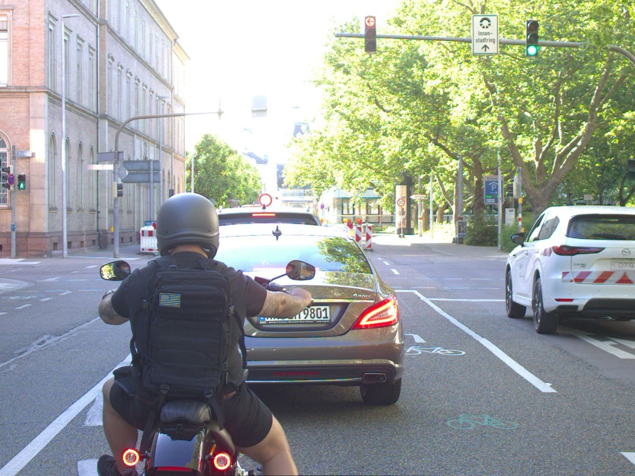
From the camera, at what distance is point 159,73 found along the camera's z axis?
76179 mm

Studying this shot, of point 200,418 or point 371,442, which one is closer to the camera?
point 200,418

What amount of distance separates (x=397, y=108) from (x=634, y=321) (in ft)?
198

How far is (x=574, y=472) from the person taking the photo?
26.9 feet

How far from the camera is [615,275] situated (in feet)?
53.9

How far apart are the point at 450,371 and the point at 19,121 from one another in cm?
3727

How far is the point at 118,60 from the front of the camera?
60.8 meters

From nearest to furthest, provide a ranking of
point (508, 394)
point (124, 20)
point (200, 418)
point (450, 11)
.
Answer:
point (200, 418) < point (508, 394) < point (450, 11) < point (124, 20)

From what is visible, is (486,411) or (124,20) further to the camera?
(124,20)

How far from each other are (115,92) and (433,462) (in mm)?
53743

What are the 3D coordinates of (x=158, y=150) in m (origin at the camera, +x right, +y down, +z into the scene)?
(-8.85, -4.85, 75.64)

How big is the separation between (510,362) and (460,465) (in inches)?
233

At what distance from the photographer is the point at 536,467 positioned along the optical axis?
329 inches

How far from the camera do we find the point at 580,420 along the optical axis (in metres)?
10.3

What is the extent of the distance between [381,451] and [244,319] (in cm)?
381

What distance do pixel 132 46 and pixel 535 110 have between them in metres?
20.2

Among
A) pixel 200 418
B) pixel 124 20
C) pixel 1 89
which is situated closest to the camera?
pixel 200 418

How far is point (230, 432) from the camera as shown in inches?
201

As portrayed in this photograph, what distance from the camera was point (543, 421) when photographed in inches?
402

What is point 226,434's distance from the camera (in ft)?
17.3

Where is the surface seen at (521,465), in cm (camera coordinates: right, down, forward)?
(127, 140, 845)

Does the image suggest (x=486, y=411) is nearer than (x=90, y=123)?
Yes

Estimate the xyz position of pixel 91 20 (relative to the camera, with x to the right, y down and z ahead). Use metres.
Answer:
(-9.29, -8.88, 55.71)
